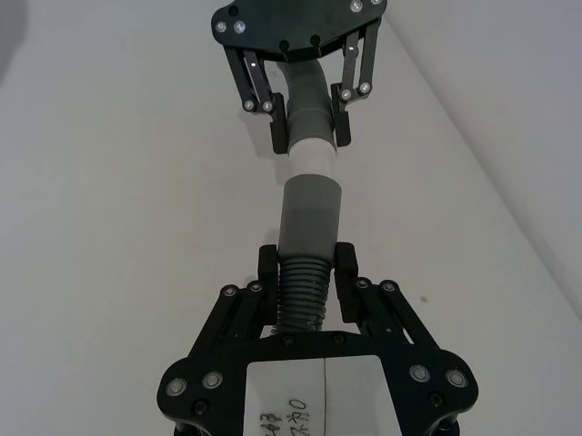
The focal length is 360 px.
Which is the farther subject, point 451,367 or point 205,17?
point 205,17

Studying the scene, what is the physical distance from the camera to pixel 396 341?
11.6 centimetres

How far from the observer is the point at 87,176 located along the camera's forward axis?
219 millimetres

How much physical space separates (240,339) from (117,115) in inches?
7.66

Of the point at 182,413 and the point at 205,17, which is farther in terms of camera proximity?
the point at 205,17

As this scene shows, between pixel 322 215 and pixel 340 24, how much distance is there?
87 millimetres

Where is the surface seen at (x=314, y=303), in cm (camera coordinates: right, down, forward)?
(0.9, 3.7, 15.5)

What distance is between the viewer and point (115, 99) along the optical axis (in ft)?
0.834

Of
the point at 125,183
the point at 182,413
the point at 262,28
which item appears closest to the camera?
the point at 182,413

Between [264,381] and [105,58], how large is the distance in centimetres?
27.3

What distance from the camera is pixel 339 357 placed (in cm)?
11.2

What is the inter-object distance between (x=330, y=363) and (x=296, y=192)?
8.3 centimetres

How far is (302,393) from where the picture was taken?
4.02 inches

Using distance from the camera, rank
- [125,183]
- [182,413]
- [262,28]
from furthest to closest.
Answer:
1. [125,183]
2. [262,28]
3. [182,413]

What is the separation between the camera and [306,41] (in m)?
0.162

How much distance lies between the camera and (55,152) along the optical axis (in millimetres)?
223

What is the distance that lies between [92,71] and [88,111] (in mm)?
40

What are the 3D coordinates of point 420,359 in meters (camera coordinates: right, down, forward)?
(0.040, 0.044, 0.111)

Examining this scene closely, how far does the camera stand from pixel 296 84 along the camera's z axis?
182 mm

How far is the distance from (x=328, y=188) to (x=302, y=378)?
90 mm

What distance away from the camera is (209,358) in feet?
0.372

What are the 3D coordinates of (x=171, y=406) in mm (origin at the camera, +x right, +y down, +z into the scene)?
(-35, 54, 101)

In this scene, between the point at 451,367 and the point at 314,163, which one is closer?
the point at 451,367
